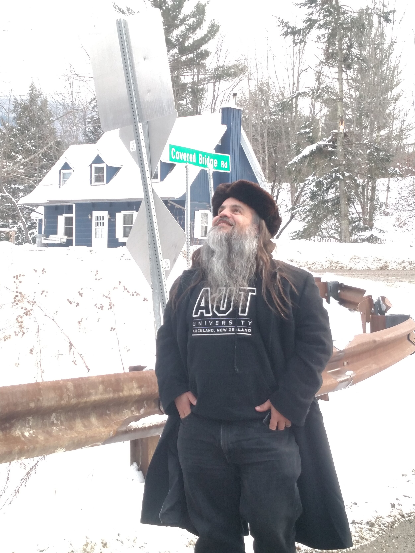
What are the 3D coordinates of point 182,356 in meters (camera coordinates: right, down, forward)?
(-0.10, 0.34, 2.37)

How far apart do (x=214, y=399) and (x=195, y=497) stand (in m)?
0.44

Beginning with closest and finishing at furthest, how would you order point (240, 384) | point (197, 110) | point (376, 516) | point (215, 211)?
point (240, 384) → point (215, 211) → point (376, 516) → point (197, 110)

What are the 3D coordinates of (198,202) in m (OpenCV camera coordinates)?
(-0.48, -3.90, 29.48)

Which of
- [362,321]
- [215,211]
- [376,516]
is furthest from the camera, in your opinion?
[362,321]

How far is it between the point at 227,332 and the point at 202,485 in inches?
24.8

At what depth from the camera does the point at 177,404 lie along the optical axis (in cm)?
234

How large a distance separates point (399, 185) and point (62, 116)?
91.2ft

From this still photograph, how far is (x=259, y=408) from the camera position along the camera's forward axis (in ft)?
7.14

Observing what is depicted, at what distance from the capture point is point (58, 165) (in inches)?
1341

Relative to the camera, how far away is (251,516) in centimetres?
219

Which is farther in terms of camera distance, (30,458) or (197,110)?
(197,110)

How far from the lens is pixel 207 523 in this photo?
89.7 inches

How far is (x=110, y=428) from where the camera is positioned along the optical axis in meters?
2.79

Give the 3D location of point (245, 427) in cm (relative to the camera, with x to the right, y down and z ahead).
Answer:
(15, 59, 219)

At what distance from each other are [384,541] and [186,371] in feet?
5.06

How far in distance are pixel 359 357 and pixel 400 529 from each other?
4.04 ft

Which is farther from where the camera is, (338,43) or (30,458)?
(338,43)

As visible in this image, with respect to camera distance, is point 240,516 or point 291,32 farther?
point 291,32

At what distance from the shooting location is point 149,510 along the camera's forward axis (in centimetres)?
246

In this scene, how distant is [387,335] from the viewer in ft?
14.2

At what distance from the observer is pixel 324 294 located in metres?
7.42

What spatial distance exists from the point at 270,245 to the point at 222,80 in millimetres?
40191
